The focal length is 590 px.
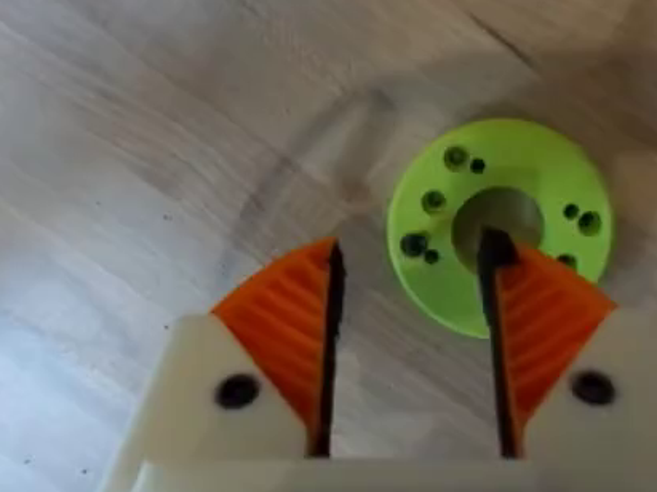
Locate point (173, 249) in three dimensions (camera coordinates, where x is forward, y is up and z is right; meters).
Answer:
(0.271, -0.002, -0.068)

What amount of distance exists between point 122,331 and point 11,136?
0.322ft

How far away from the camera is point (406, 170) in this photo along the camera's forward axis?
9.70 inches

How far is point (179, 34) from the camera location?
10.09 inches

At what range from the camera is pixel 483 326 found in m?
0.231

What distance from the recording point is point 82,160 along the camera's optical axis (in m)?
0.272

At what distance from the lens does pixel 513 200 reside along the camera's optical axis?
229 millimetres

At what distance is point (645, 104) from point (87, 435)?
0.291 metres

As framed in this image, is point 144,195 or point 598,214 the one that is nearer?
point 598,214

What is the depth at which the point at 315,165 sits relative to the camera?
0.253 meters

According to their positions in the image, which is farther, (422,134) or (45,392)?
(45,392)

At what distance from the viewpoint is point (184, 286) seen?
0.894 ft

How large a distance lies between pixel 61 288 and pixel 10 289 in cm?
2.4

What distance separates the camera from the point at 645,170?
22.8 centimetres

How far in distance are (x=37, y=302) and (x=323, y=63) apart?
0.560 feet

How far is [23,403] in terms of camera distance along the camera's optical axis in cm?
29.6

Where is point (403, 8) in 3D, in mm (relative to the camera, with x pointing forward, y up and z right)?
(237, 97, 31)

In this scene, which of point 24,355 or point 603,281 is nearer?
point 603,281

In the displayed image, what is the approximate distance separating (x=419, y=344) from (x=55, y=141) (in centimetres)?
18.3

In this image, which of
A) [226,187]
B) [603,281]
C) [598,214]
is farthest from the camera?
[226,187]

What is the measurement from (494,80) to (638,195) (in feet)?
0.252

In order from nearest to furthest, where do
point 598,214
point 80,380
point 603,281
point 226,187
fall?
1. point 598,214
2. point 603,281
3. point 226,187
4. point 80,380

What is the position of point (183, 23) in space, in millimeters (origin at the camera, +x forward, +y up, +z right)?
(255, 94, -60)
